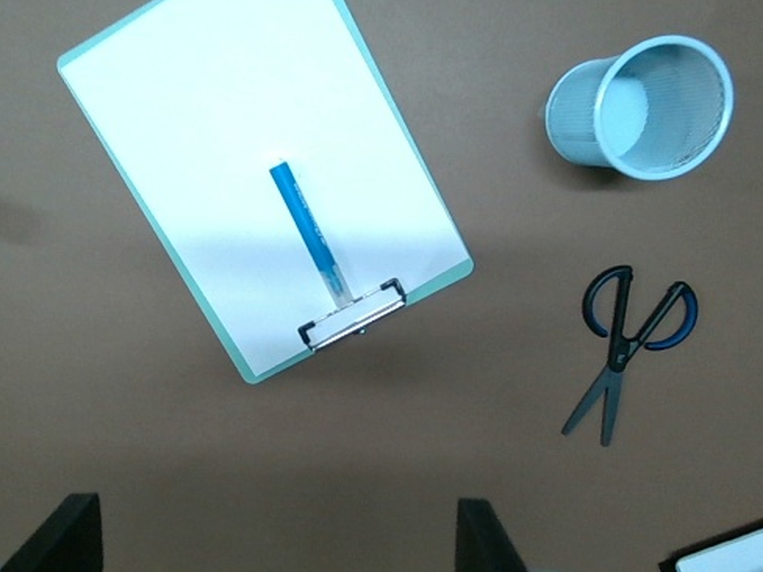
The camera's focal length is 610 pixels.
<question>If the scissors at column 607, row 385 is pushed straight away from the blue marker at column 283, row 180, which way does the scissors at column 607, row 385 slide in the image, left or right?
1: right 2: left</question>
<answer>1</answer>
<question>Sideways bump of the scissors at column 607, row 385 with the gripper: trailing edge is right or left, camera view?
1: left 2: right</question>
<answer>1</answer>
